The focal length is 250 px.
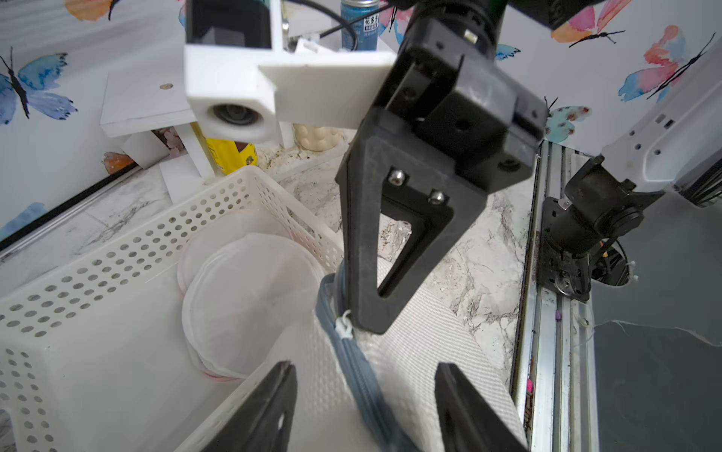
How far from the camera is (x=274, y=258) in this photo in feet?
1.09

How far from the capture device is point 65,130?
1.383 feet

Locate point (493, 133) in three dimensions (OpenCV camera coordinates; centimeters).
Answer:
(4.6, -3.2, 9.0)

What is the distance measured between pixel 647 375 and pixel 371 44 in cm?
61.2

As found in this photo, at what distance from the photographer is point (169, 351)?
30.9cm

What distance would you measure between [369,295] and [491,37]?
0.407 ft

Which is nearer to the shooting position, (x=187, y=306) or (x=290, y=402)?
(x=290, y=402)

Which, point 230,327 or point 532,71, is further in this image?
point 532,71

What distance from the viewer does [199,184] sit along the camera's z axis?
45.7cm

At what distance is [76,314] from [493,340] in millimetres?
535

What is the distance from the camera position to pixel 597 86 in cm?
53.3

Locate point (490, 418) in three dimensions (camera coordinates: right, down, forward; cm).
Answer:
(3.3, 4.6, 6.7)

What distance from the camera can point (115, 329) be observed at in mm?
319

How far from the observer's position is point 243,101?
0.294 feet

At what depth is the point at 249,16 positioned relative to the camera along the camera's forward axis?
92 mm

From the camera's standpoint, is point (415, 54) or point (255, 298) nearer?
point (415, 54)

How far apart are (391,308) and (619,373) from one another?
0.42 m
